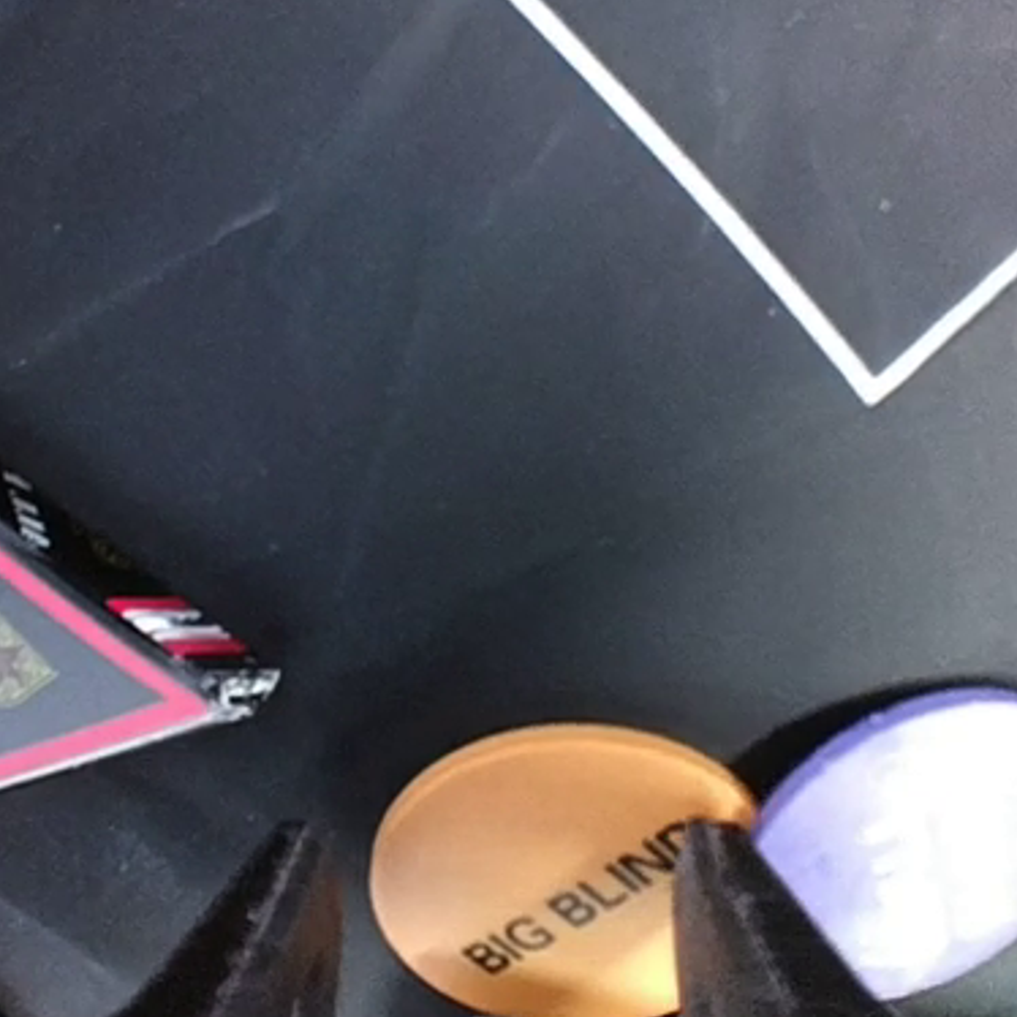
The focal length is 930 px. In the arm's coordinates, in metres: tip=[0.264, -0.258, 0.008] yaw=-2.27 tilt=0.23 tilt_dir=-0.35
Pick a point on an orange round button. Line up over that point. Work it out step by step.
Orange round button: pixel (526, 855)
Going straight down, the gripper lands at: (508, 850)
Offset right in the image ≈ 0.002 m
Offset up in the image ≈ -0.001 m
Image right, in the arm's axes = (cos(yaw), sin(yaw)) = (cos(-2.27), sin(-2.27)) = (-0.644, -0.765)
Image up, in the arm's axes = (-sin(yaw), cos(yaw)) = (0.765, -0.644)
Move = offset right × image right + offset up × image up = 0.002 × (-0.644, -0.765) + (-0.001) × (0.765, -0.644) = (-0.002, -0.001) m
New position = tip + move = (0.264, -0.258) + (-0.002, -0.001) = (0.262, -0.259) m
Length of the move = √((-0.002)² + (-0.001)²) = 0.002 m
Lined up already (within 0.02 m)? 0.002 < 0.02, so yes
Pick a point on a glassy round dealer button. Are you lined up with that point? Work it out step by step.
Glassy round dealer button: pixel (931, 833)
Going straight down, the gripper lands at: (508, 850)
Offset right in the image ≈ 0.048 m
Offset up in the image ≈ 0.004 m
Image right, in the arm's axes = (cos(yaw), sin(yaw)) = (cos(-2.27), sin(-2.27)) = (-0.644, -0.765)
Image up, in the arm's axes = (-sin(yaw), cos(yaw)) = (0.765, -0.644)
Move = offset right × image right + offset up × image up = 0.048 × (-0.644, -0.765) + 0.004 × (0.765, -0.644) = (-0.028, -0.039) m
New position = tip + move = (0.264, -0.258) + (-0.028, -0.039) = (0.236, -0.297) m
Length of the move = √((-0.028)² + (-0.039)²) = 0.048 m
Lined up (within 0.02 m)? 0.048 ≥ 0.02, so no
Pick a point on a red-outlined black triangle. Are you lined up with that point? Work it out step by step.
Red-outlined black triangle: pixel (175, 711)
Going straight down, the gripper lands at: (508, 850)
Offset right in the image ≈ -0.034 m
Offset up in the image ≈ 0.020 m
Image right, in the arm's axes = (cos(yaw), sin(yaw)) = (cos(-2.27), sin(-2.27)) = (-0.644, -0.765)
Image up, in the arm's axes = (-sin(yaw), cos(yaw)) = (0.765, -0.644)
Move = offset right × image right + offset up × image up = -0.034 × (-0.644, -0.765) + 0.020 × (0.765, -0.644) = (0.037, 0.013) m
New position = tip + move = (0.264, -0.258) + (0.037, 0.013) = (0.301, -0.245) m
Length of the move = √(0.037² + 0.013²) = 0.039 m
Lined up (within 0.02 m)? 0.039 ≥ 0.02, so no
